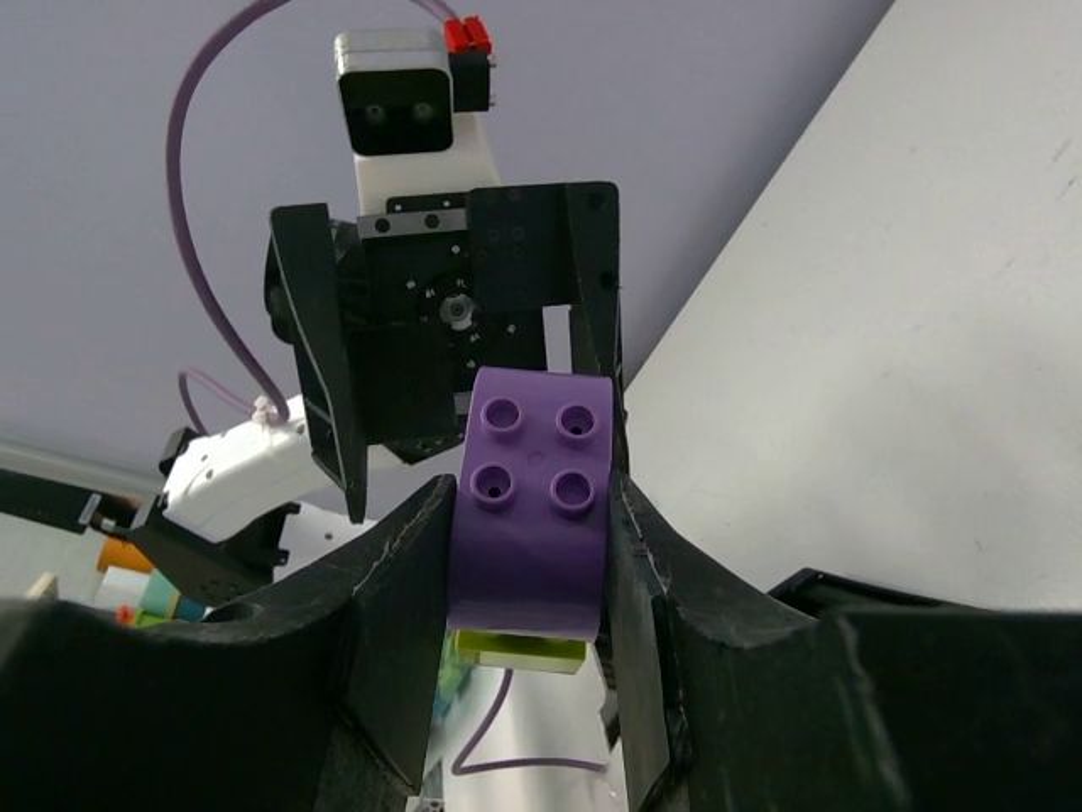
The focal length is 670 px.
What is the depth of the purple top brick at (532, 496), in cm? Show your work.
Actual size ≈ 5.8 cm
Edges: (521, 635), (543, 370)
Size in pixels = √((543 - 521)² + (635 - 370)²) = 266 px
Depth = focal length · actual size / size in pixels = 670 · 5.8 / 266 = 14.6 cm
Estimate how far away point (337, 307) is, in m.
0.239
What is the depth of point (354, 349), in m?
0.271
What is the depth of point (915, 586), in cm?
41.3
